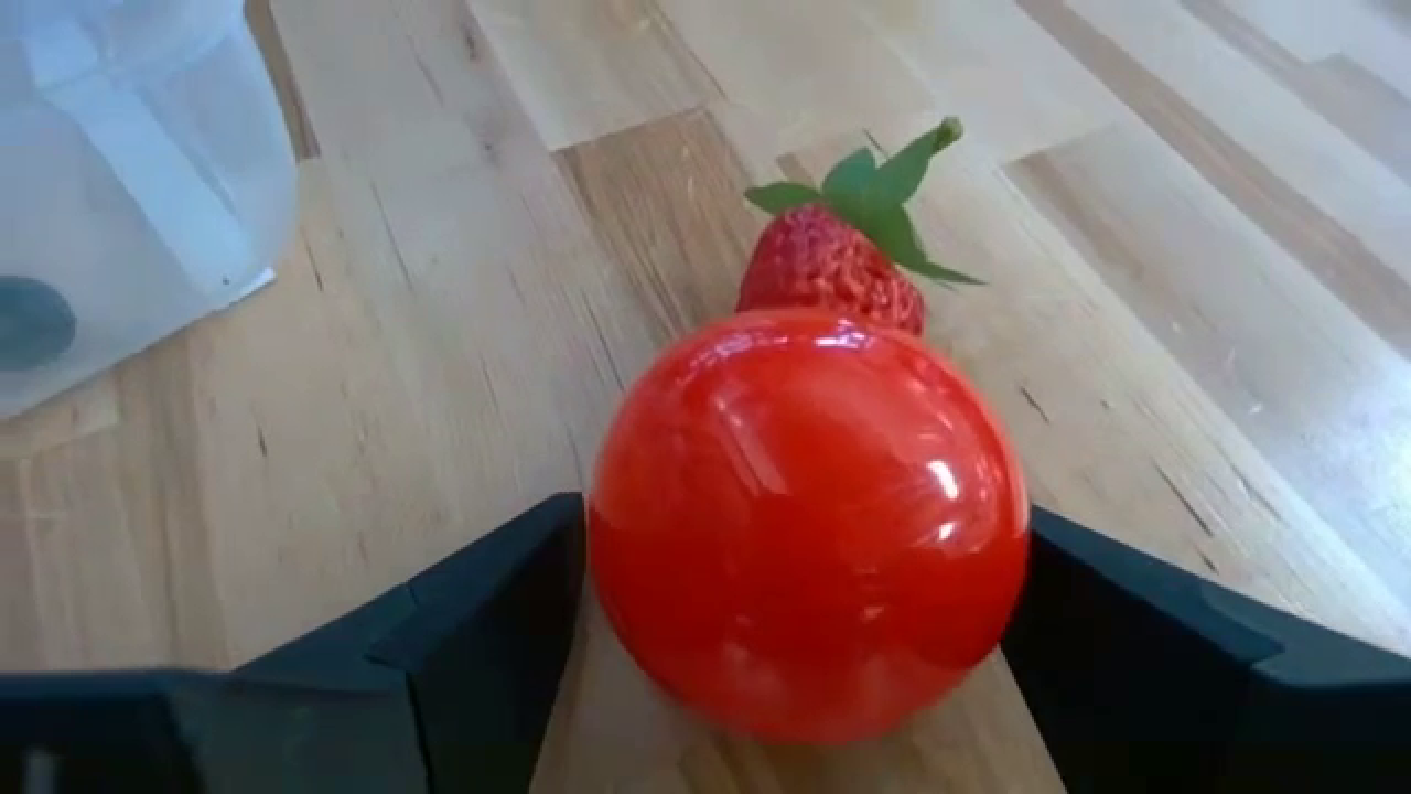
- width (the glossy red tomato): 2.0 inches
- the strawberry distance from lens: 4.2 inches
